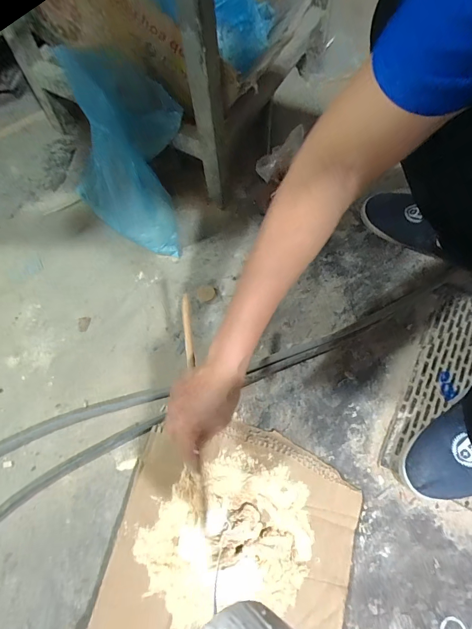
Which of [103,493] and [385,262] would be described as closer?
[103,493]

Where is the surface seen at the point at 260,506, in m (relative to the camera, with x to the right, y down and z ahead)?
(0.033, 0.254, 0.437)

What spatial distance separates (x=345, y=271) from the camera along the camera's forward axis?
1.811ft

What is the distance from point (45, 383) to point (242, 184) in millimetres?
466

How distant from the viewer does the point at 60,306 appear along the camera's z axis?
0.540m

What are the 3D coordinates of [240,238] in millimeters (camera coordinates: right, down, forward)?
(9, -132, 579)

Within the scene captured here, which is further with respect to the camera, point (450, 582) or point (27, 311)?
point (27, 311)

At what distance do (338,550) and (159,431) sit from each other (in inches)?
10.91

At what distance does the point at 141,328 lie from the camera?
20.73 inches

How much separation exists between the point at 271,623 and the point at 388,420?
33.3 centimetres

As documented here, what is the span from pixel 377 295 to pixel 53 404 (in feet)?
1.733

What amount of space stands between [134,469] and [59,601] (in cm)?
17.0

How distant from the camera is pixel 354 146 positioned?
27.2 centimetres

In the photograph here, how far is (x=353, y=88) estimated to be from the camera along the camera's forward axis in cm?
26.3

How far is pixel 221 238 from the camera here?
57.8 cm

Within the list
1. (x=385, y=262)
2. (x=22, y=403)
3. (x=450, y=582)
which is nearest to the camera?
(x=450, y=582)

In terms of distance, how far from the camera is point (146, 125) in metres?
0.464

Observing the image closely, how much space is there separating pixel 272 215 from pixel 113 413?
1.188ft

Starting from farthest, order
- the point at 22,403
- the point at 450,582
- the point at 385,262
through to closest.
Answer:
the point at 385,262 → the point at 22,403 → the point at 450,582

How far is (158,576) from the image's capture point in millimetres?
405

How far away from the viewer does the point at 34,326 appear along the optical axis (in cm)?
52.8

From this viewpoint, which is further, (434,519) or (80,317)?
(80,317)

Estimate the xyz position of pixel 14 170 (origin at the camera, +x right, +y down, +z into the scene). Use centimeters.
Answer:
(-40.4, -26.3, 60.3)
